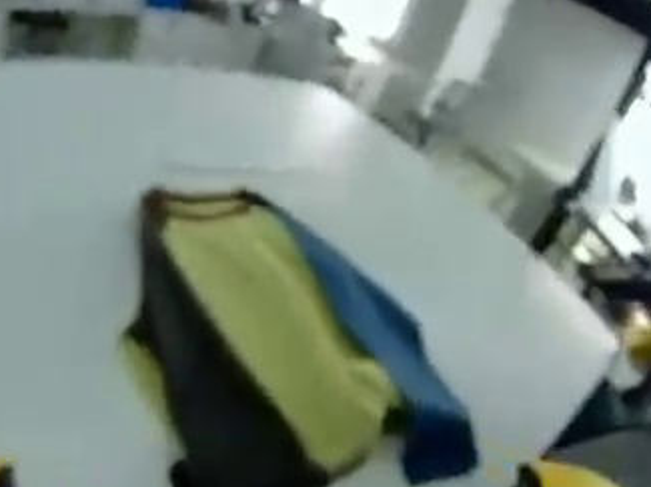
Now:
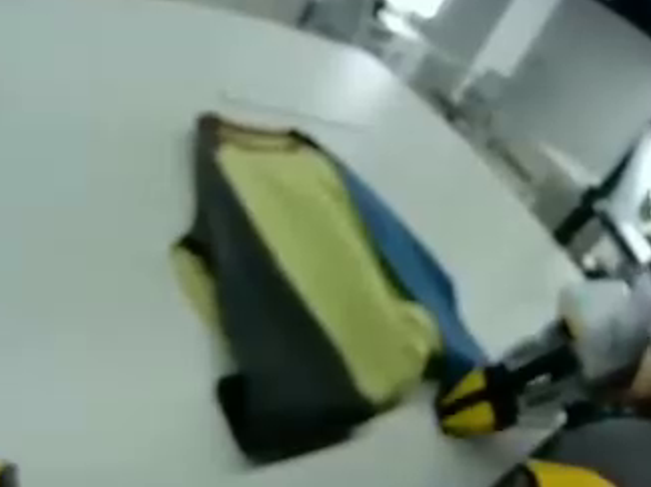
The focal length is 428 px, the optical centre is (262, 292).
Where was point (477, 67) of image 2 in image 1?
[442, 77]
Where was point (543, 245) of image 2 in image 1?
[519, 258]
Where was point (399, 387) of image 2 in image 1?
[356, 450]
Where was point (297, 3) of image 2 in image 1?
[254, 42]
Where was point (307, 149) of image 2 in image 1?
[257, 209]
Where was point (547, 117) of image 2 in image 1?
[517, 117]
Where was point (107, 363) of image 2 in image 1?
[66, 460]
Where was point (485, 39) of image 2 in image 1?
[446, 48]
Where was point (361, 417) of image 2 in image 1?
[319, 484]
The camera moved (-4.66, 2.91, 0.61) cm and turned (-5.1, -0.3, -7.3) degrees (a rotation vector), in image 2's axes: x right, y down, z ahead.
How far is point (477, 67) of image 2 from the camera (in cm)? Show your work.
Match in image 1: (442, 77)
Lens distortion: too large to triangulate
Depth ~ 354.9 cm
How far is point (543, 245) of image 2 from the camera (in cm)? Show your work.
Match in image 1: (519, 258)
Lens distortion: too large to triangulate
Depth ~ 76.3 cm
